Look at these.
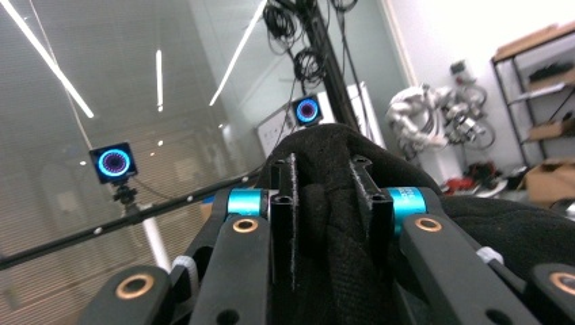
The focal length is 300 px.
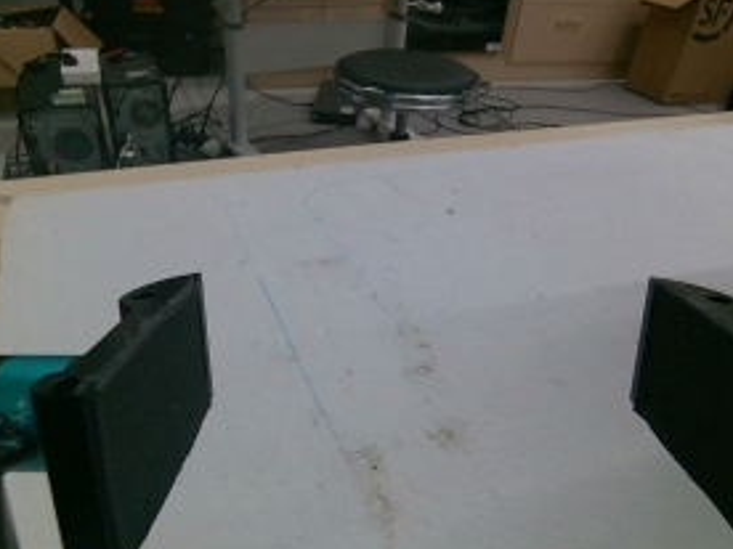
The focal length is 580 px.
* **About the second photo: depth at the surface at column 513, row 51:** 288 centimetres
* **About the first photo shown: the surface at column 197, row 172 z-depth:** 272 centimetres
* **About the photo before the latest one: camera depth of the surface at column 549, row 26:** 240 centimetres
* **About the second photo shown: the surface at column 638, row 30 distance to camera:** 294 centimetres
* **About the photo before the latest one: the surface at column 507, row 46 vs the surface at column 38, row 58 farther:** the surface at column 507, row 46
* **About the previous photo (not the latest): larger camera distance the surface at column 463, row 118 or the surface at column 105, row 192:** the surface at column 463, row 118
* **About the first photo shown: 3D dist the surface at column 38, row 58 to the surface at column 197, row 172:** 151 centimetres
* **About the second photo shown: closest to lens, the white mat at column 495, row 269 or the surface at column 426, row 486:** the surface at column 426, row 486
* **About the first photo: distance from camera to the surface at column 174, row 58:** 272 centimetres
